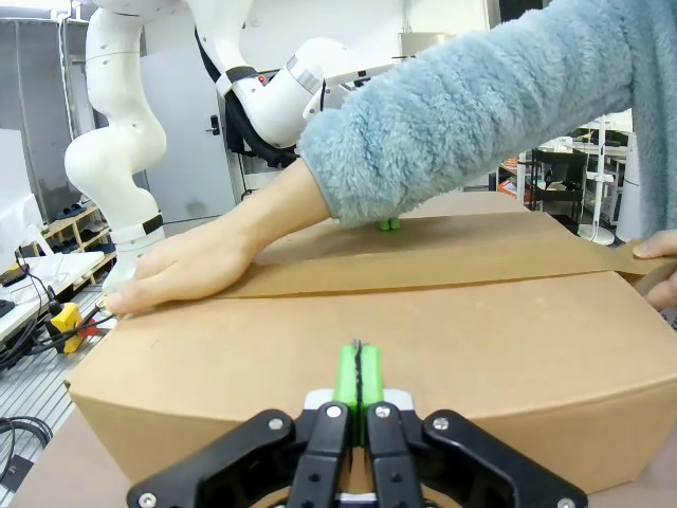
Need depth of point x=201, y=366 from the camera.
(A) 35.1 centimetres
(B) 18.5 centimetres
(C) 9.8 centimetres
B
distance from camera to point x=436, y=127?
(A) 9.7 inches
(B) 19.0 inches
A
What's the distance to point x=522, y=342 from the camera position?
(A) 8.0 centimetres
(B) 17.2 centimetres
B
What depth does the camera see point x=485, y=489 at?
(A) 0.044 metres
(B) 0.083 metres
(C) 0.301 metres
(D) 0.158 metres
B
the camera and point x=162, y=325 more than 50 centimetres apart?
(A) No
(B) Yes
A
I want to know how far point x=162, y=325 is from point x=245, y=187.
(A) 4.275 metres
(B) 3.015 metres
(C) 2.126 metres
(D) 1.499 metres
A
